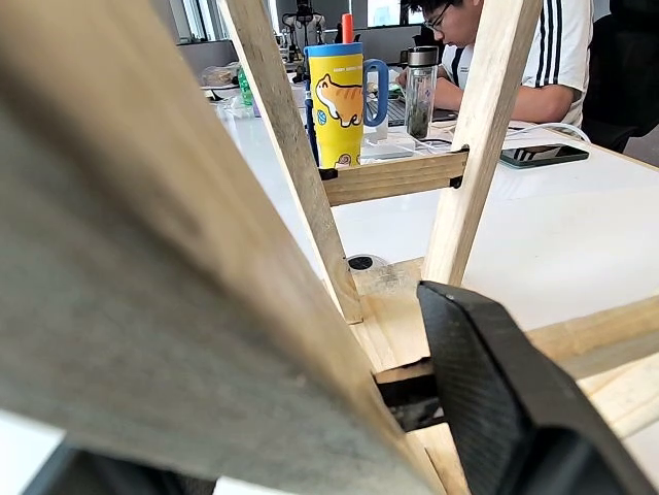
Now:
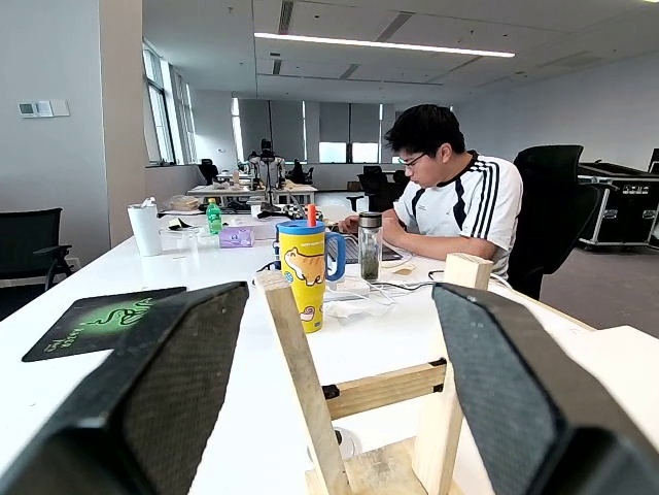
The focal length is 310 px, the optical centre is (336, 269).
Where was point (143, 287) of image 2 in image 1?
hidden
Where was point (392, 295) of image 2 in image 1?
[441, 150]
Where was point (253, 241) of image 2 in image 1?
hidden
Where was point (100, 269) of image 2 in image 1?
hidden
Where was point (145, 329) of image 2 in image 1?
on the gripper
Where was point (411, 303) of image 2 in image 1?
hidden
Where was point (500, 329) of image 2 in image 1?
on the gripper
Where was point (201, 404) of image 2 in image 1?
on the gripper
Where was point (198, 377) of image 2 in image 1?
on the gripper
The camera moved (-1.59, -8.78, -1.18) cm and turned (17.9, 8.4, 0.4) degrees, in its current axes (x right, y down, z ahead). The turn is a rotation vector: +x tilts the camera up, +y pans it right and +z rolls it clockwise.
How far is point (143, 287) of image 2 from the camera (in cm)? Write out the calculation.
In image 1: hidden, so can't triangulate
Estimated depth ~ 73.4 cm
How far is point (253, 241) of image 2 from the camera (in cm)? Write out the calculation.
In image 1: hidden, so can't triangulate
Estimated depth ~ 108.6 cm
